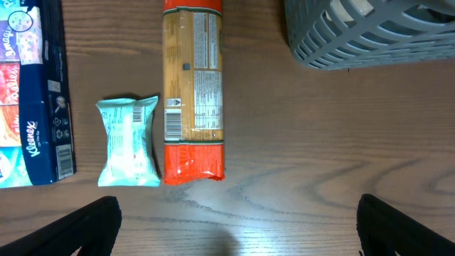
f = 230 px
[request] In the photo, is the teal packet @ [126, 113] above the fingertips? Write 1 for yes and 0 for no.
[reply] 1
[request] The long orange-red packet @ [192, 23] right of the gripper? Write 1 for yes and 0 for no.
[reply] 0
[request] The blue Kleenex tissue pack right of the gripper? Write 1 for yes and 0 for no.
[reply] 0
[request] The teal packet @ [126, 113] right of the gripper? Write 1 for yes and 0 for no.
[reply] 0
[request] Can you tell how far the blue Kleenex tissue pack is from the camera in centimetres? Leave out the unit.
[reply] 29.1
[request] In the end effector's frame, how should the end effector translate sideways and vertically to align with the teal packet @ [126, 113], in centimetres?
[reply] 13.8 left / 4.7 down
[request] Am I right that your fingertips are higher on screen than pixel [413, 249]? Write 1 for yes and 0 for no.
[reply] 1
